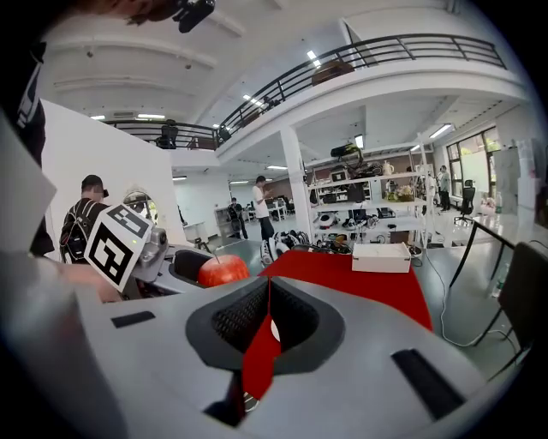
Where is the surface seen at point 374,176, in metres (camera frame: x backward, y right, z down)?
(-1.649, 1.552, -0.604)

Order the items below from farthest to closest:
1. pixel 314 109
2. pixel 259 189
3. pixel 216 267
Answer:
pixel 259 189
pixel 314 109
pixel 216 267

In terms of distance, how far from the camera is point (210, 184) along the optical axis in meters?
4.671

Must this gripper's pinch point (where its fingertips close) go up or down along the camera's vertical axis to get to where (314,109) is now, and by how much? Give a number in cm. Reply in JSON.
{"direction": "up", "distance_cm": 181.2}

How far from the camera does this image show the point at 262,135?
2481 mm

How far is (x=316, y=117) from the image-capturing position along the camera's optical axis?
189.5 cm

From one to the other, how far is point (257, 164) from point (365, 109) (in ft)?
12.321

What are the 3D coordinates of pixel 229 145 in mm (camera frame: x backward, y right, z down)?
(-3052, -1135, -1832)

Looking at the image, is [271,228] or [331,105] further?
[271,228]

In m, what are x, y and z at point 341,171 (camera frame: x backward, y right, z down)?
(-2.031, 1.171, -0.754)

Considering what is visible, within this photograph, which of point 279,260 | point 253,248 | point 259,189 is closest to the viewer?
point 279,260

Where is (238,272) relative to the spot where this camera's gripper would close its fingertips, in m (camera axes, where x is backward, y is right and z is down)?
(-0.067, -0.043, 0.028)

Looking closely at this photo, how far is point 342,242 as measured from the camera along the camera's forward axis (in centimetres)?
256.4

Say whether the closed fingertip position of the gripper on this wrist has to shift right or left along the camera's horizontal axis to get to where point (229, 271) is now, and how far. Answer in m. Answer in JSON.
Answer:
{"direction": "left", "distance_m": 0.054}

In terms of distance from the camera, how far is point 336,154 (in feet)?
5.985

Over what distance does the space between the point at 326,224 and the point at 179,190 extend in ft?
15.108

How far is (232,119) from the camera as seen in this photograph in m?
3.434

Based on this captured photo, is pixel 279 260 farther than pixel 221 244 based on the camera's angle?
No

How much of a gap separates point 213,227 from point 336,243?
425.6 cm

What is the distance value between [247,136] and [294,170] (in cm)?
149.0

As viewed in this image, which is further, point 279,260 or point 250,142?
point 250,142

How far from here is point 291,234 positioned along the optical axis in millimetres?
2303

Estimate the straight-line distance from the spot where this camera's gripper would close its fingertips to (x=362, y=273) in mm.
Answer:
555

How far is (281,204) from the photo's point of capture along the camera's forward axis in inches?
225.72

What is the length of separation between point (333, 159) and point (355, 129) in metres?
1.993

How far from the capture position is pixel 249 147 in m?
2.884

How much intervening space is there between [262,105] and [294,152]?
5.489ft
